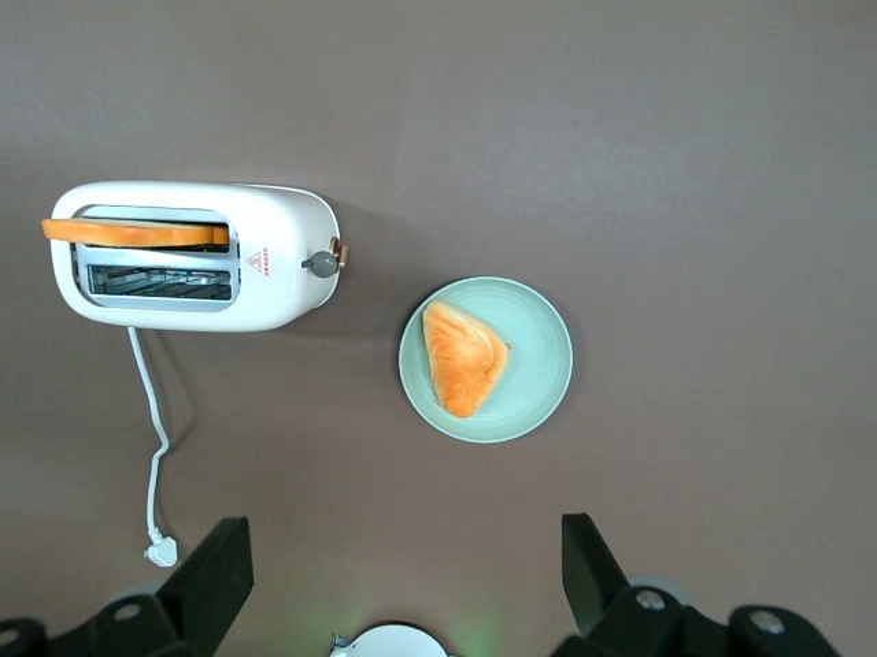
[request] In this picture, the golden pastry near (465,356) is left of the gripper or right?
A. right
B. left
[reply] A. right
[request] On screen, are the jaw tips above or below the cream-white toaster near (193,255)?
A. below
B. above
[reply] A. below
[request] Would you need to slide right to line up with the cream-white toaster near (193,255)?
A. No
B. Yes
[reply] A. No
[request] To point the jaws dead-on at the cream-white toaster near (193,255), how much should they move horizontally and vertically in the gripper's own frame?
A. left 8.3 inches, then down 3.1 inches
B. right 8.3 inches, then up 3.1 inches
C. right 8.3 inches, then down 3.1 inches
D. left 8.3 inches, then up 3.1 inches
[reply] D. left 8.3 inches, then up 3.1 inches
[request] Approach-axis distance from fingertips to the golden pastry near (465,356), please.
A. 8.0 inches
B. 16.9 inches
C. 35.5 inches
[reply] B. 16.9 inches
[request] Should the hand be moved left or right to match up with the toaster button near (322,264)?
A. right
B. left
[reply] B. left
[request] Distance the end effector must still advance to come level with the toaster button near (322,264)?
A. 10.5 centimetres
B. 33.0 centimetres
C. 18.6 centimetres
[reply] B. 33.0 centimetres
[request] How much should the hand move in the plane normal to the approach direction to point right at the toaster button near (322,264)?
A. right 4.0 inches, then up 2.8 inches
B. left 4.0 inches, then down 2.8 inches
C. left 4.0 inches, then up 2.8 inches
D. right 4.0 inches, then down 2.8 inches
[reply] C. left 4.0 inches, then up 2.8 inches
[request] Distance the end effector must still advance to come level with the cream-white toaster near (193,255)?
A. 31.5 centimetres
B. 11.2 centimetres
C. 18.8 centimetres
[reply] A. 31.5 centimetres
